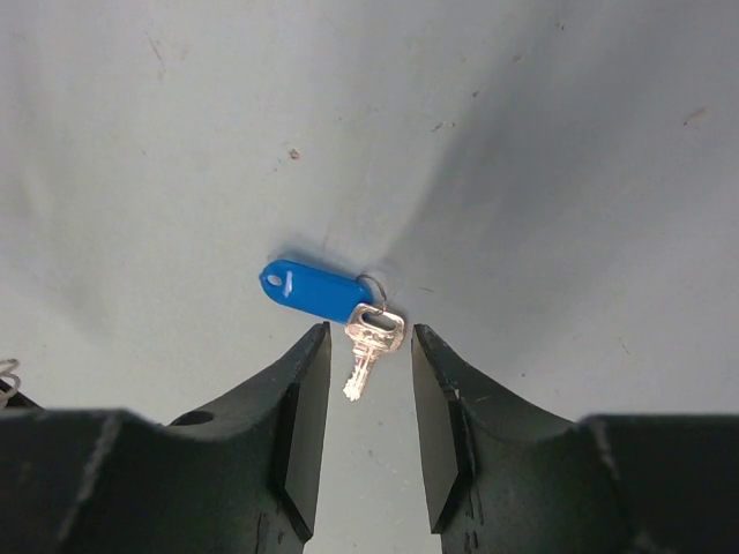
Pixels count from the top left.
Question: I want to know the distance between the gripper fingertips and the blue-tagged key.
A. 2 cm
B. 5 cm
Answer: B

